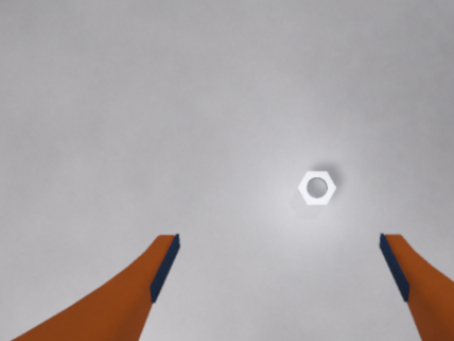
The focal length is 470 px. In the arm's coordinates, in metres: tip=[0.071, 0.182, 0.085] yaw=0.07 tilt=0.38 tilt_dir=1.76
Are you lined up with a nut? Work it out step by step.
Nut: at (316, 175)
Spot straight below the gripper: (289, 226)
Offset right in the image ≈ 0.013 m
Offset up in the image ≈ 0.025 m
Image right, in the arm's axes = (cos(yaw), sin(yaw)) = (cos(0.07), sin(0.07)) = (0.998, 0.070)
Image up, in the arm's axes = (-sin(yaw), cos(yaw)) = (-0.070, 0.998)
Move = offset right × image right + offset up × image up = 0.013 × (0.998, 0.070) + 0.025 × (-0.070, 0.998) = (0.011, 0.026) m
Goal = tip + move = (0.071, 0.182) + (0.011, 0.026) = (0.082, 0.208) m
Length of the move = √(0.011² + 0.026²) = 0.028 m
Lined up (within 0.02 m)? 0.028 ≥ 0.02, so no
